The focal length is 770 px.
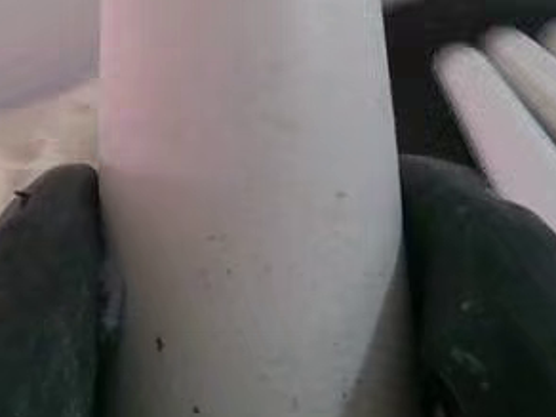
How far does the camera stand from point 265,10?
76mm

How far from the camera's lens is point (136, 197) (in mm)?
78

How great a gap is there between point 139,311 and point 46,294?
1.3 centimetres

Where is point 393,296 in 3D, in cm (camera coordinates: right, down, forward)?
(1.1, 0.8, 7.7)

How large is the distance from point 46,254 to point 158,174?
1.4cm

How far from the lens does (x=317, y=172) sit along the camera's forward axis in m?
0.07

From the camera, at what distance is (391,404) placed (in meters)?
0.08

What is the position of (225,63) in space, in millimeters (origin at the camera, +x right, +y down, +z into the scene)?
(-5, -14, 76)

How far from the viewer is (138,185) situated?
0.08 meters

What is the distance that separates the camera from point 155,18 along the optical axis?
7.8 centimetres

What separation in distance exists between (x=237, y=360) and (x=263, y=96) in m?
0.03

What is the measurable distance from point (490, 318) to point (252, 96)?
29 mm

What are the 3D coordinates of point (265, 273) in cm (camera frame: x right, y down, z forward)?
(-0.1, 0.6, 7.3)

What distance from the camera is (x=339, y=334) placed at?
2.90 inches

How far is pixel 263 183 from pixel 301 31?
0.02m

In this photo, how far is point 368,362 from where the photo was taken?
0.245ft

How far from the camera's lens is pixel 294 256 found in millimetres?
73

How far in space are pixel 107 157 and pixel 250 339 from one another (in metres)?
0.03
